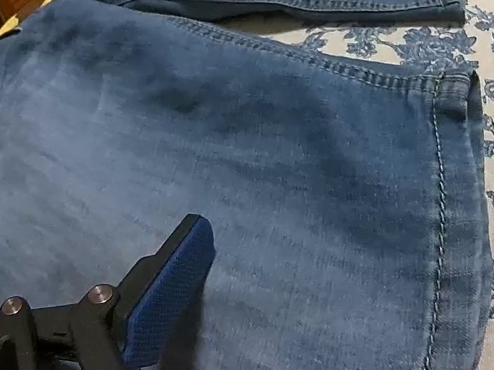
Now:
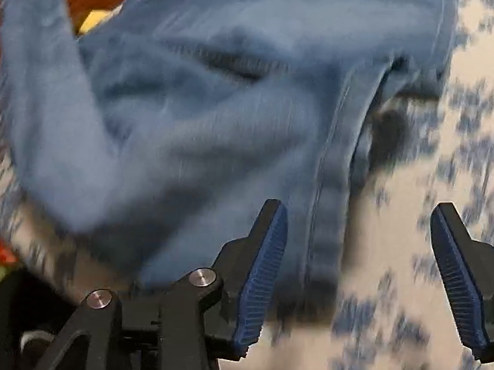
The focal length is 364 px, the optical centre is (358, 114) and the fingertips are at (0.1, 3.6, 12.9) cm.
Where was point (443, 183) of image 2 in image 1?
out of view
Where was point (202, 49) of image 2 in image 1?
out of view
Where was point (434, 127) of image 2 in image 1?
[468, 46]
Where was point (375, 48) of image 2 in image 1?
out of view
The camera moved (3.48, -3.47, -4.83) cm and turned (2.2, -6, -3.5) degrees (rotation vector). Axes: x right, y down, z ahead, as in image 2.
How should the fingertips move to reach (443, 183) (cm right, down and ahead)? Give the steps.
In image 1: out of view, so can't triangulate
Estimated depth ≈ 20.9 cm
Right of the camera ≈ 5.1 cm
Down from the camera ≈ 4.1 cm
From the fingertips = (right, down, depth) - fingertips = (5.1, 4.1, 20.9) - (0.1, 3.6, 12.9) = (5.0, 0.5, 8.0) cm
If I closed now, would that point be between the fingertips? no
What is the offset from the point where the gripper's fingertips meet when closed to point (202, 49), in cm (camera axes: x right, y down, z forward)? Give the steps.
In image 1: out of view, so can't triangulate
Estimated depth ≈ 29.4 cm
Right of the camera ≈ -13.6 cm
Down from the camera ≈ -5.7 cm
From the fingertips = (right, down, depth) - fingertips = (-13.6, -5.7, 29.4) - (0.1, 3.6, 12.9) = (-13.7, -9.3, 16.5) cm
If I closed now, would that point be between the fingertips? no
